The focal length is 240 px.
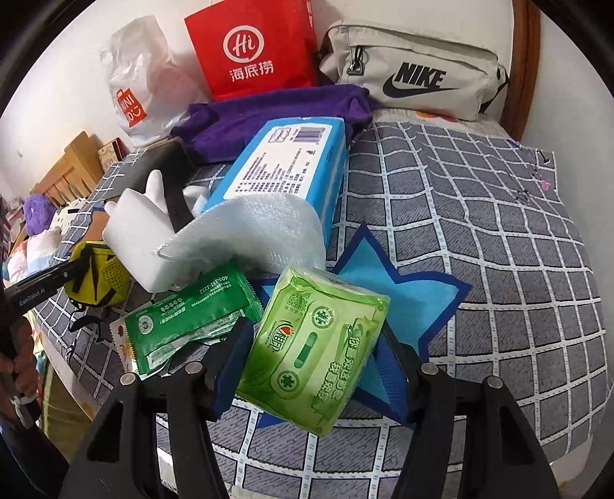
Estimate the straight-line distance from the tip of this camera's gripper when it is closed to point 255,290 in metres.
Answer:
0.067

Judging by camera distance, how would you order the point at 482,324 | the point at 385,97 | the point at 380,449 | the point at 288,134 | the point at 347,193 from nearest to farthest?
1. the point at 380,449
2. the point at 482,324
3. the point at 288,134
4. the point at 347,193
5. the point at 385,97

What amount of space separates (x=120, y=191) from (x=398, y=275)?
1.012 ft

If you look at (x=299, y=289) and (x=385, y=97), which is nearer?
(x=299, y=289)

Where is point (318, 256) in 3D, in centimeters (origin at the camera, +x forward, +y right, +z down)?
(14.3, 0.4, -0.3)

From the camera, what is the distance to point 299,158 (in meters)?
0.175

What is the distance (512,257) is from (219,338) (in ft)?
0.861

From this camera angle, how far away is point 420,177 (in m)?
0.216

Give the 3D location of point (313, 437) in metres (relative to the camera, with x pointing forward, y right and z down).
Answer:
(0.112, 0.001, 0.104)

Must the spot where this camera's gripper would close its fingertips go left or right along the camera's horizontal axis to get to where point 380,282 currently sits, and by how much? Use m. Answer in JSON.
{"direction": "right", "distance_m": 0.049}

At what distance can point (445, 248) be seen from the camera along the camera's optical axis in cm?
16.2

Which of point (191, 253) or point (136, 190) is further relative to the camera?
point (136, 190)

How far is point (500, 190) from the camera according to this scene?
0.668ft

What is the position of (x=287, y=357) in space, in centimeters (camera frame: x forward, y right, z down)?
(9.5, -1.1, 4.1)

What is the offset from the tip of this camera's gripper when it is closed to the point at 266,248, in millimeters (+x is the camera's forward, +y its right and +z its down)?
(23, -31, -45)

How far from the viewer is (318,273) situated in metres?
0.110

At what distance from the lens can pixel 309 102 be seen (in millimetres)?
366

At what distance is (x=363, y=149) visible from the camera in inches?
10.61

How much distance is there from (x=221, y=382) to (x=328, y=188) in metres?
0.155

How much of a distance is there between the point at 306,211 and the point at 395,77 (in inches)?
14.69

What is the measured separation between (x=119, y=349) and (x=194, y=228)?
147 mm

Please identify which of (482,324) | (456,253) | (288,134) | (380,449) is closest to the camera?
(380,449)

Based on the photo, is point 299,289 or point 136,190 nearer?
point 299,289

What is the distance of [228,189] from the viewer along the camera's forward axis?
0.549ft

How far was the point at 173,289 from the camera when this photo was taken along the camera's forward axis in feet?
0.614

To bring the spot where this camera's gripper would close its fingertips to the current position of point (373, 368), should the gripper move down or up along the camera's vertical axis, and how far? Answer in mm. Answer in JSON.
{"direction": "down", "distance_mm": 28}

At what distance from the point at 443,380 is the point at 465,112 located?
471 millimetres
